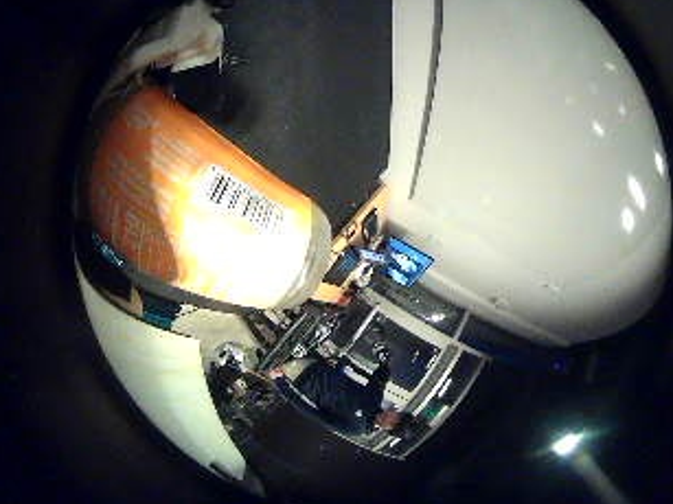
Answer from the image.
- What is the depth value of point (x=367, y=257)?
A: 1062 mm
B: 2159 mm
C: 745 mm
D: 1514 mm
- A
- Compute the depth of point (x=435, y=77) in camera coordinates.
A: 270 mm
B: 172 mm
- A
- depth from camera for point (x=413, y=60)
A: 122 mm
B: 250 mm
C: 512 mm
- B
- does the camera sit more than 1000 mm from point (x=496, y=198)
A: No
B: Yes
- A
